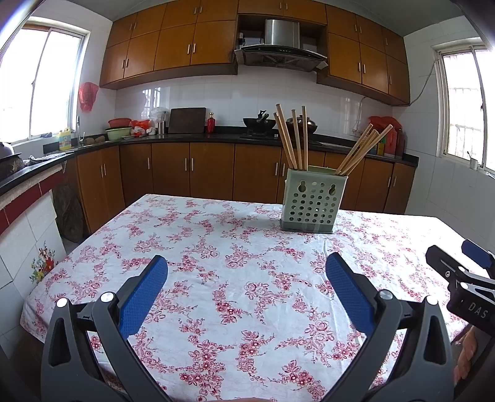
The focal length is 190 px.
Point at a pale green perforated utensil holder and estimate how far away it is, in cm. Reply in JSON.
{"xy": [313, 193], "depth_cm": 38.4}
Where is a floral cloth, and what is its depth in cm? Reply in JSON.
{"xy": [246, 316], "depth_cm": 20.8}
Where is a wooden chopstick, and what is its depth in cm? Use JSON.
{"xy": [299, 164], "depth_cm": 35.7}
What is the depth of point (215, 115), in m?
1.91
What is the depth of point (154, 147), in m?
1.49
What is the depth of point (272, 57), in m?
1.43
